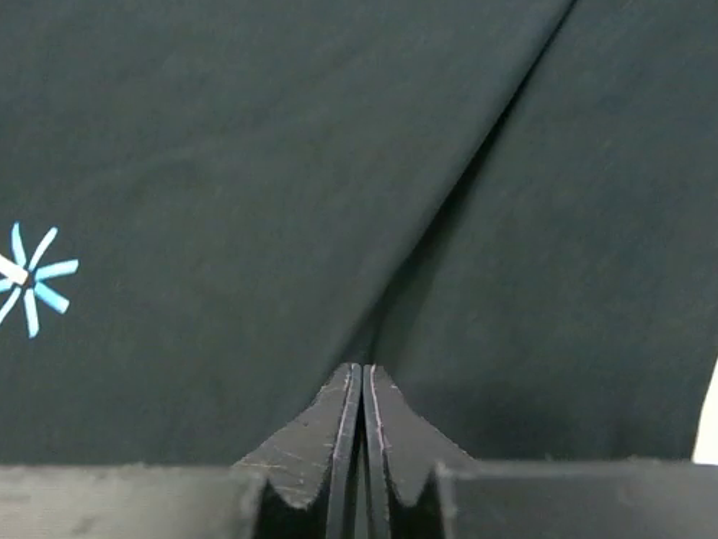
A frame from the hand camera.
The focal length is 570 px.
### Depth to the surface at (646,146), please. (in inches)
9.0 inches

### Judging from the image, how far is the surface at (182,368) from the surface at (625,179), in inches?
7.9 inches

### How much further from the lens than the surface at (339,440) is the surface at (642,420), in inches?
4.5 inches

